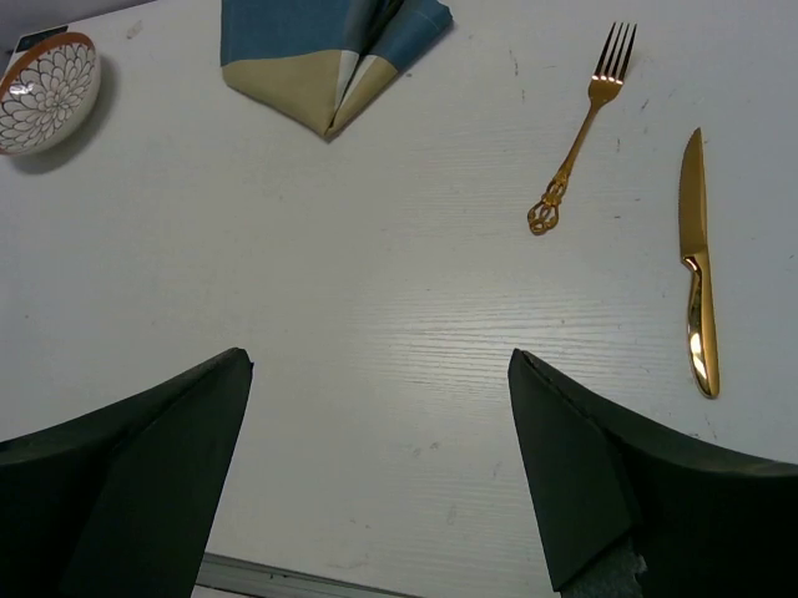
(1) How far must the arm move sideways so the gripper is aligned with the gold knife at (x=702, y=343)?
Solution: The lateral offset of the gold knife at (x=702, y=343) from the gripper fingertips is 221 mm right.
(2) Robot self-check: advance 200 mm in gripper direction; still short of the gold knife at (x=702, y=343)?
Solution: no
